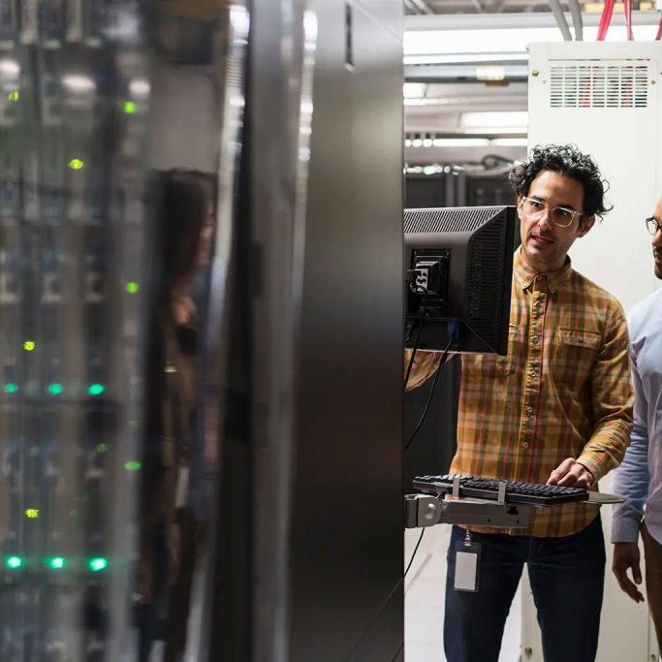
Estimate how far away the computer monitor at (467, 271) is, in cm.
191.9
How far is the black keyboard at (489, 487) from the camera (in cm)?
172.9
